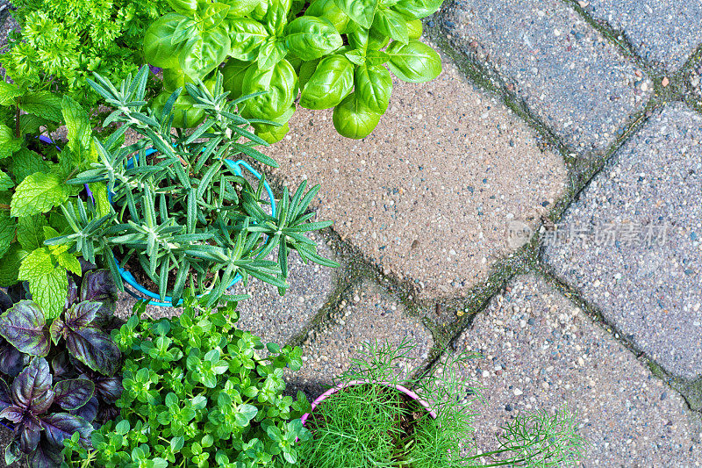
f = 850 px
A grasp on the mint leaf at (45, 282) requires a jaw opening of about 2.4 cm.
From the image, the width of the blue plant pot is estimated at 12.7 cm.
Of the blue plant pot and the mint leaf at (45, 282), the lower depth value goes to the mint leaf.
The breadth of the basil leaf at (272, 90) is about 3.7 cm.
